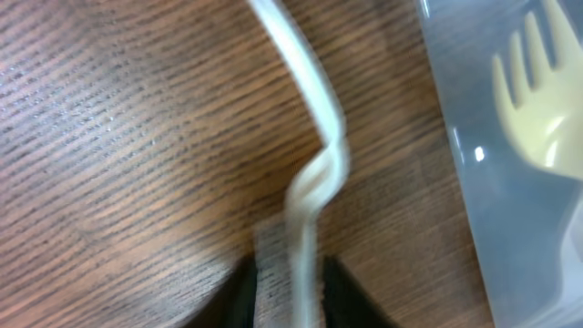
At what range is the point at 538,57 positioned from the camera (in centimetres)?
8.4

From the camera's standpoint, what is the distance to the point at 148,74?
0.245 feet

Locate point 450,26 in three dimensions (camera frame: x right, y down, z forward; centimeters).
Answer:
(4.4, -3.8, 8.1)

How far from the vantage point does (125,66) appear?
0.073 metres

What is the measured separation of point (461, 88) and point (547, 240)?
72 millimetres

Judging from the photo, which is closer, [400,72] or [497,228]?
[400,72]

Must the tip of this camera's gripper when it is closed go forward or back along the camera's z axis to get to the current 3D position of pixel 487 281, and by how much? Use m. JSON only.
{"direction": "forward", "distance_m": 0.021}

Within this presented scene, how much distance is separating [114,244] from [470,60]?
0.386ft

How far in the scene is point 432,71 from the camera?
0.084m

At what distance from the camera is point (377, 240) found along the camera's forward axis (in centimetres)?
10.2

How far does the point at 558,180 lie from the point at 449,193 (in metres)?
0.038

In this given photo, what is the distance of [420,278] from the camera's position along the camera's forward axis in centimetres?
11.1

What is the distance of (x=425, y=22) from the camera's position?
7.9 centimetres

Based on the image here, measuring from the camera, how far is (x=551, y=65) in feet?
0.280

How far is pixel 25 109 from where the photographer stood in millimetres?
73

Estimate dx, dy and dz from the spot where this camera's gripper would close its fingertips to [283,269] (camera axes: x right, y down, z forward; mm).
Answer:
(-2, 1, 4)

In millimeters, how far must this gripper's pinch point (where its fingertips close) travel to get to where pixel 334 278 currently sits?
23

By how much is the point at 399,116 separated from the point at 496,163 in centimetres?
3.7

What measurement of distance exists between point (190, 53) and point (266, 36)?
0.020 metres

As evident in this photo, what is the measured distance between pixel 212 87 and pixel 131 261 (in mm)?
60

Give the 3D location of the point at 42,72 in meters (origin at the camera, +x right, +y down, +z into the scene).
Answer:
(-0.060, -0.022, 0.071)

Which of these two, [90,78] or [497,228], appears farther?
[497,228]

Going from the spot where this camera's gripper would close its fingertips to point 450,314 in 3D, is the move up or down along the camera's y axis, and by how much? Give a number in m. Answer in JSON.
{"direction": "down", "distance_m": 0.028}

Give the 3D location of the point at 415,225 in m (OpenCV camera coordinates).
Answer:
(0.043, 0.021, 0.102)

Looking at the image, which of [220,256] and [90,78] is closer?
[90,78]
